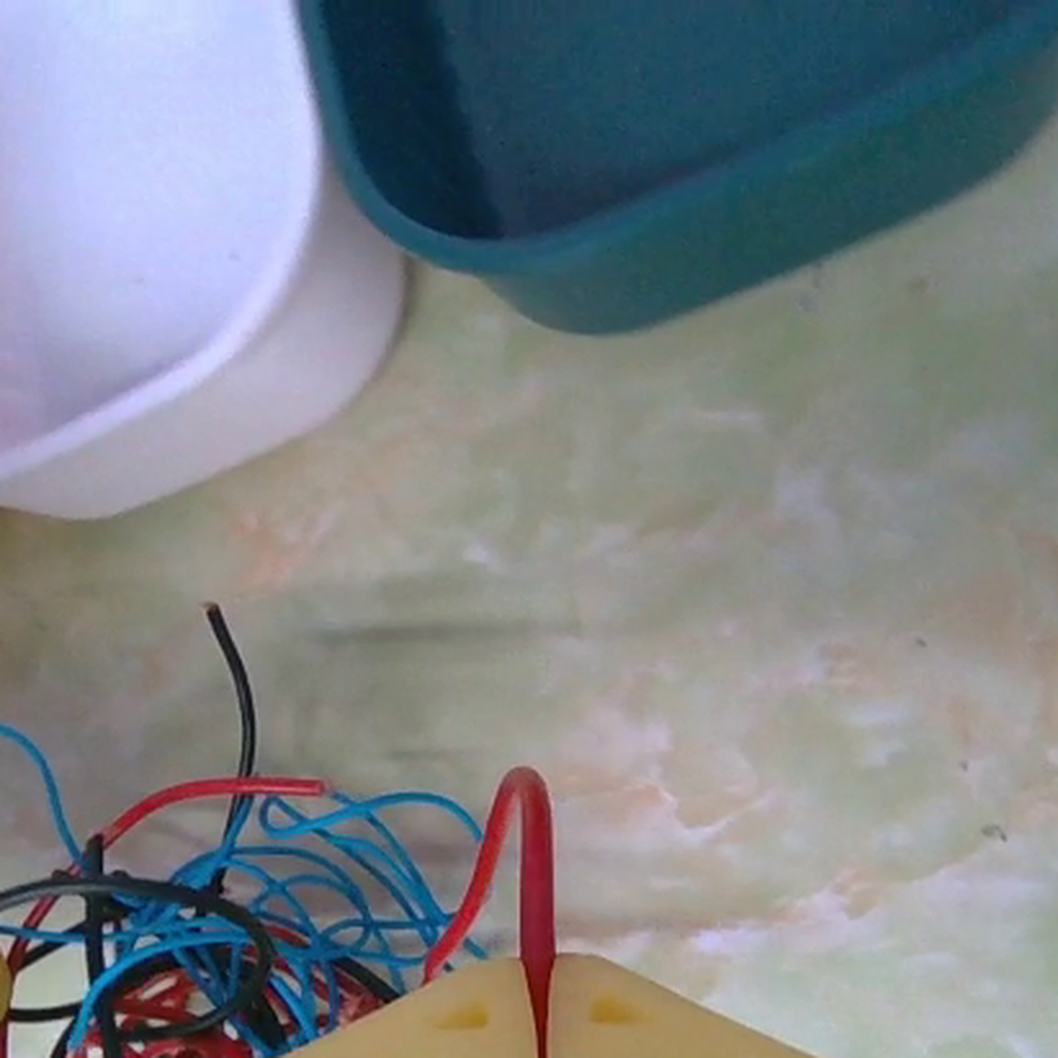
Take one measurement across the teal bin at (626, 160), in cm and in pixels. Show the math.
True size ~ 13.8 cm
Edges: (341, 166), (1000, 166)
Size in pixels = 1000 - 341 = 659 px
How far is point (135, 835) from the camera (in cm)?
28.6
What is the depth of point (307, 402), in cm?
26.2
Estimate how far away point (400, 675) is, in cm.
26.2
